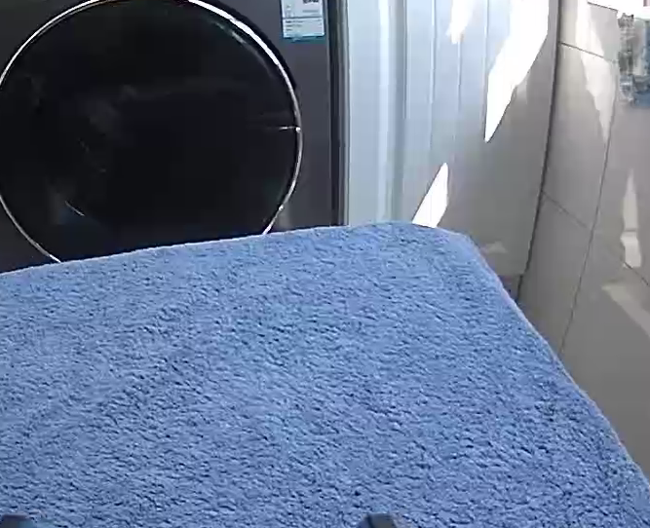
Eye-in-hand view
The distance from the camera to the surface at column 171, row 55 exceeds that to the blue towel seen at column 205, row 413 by 47.9 centimeters.
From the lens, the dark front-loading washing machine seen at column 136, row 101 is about 83.0 centimeters away.
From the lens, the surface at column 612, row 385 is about 95.9 centimeters away.
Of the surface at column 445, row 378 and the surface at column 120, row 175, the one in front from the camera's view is the surface at column 445, row 378.
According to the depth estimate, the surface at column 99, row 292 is 44.2 centimeters from the camera.
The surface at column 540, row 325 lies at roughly 118.9 centimeters from the camera.
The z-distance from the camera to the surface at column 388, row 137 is 101.5 centimeters.
